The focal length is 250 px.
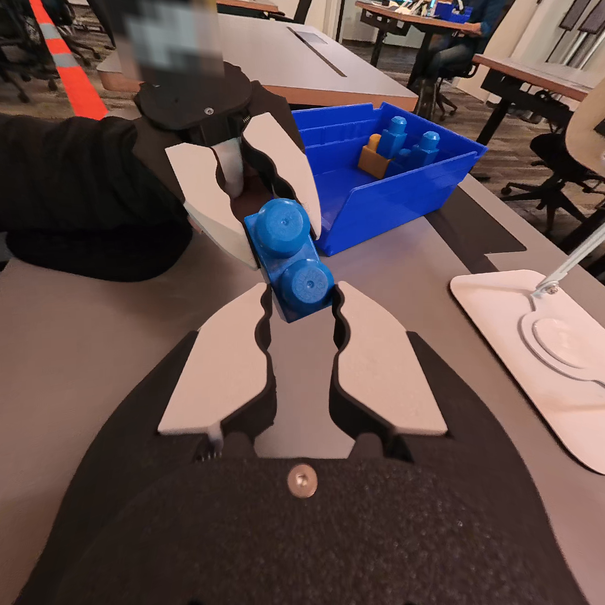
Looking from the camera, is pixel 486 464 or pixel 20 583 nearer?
pixel 486 464

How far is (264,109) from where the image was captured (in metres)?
0.169

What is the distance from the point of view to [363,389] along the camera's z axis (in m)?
0.072

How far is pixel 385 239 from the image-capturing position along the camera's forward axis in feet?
1.245

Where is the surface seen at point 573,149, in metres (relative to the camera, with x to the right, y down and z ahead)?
(0.263, -0.148, 0.245)

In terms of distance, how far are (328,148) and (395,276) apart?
276 millimetres

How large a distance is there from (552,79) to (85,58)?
4.701m

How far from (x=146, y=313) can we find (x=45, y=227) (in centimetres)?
15.2

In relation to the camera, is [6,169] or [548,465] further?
[6,169]

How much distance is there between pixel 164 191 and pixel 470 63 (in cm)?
415.6

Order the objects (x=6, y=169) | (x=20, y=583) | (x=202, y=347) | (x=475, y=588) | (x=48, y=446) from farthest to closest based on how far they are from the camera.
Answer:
(x=6, y=169) → (x=48, y=446) → (x=20, y=583) → (x=202, y=347) → (x=475, y=588)

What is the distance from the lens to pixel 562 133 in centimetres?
161.9

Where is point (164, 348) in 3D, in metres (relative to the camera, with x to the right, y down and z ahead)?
(-0.129, 0.043, 0.238)

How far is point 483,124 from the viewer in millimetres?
3369

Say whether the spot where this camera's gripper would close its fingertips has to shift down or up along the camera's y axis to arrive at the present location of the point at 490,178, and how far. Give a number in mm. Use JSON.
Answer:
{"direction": "up", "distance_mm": 1118}

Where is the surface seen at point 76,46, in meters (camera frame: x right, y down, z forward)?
(-2.805, -3.180, 3.149)

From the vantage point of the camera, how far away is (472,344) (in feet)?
0.919

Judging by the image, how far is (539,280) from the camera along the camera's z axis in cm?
35.2

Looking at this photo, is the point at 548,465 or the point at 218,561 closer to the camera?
the point at 218,561

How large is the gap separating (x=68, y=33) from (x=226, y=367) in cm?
591.1

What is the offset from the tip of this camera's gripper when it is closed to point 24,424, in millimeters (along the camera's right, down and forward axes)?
(-207, 100, 45)

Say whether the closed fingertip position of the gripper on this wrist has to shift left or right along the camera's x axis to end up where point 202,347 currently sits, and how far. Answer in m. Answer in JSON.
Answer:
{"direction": "left", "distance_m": 0.034}

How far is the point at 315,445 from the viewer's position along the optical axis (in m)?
0.202

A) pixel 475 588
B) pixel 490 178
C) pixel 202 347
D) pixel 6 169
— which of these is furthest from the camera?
pixel 490 178

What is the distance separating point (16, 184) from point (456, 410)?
0.385 metres

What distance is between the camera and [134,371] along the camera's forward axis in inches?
8.74

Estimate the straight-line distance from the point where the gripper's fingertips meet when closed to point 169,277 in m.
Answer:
0.213
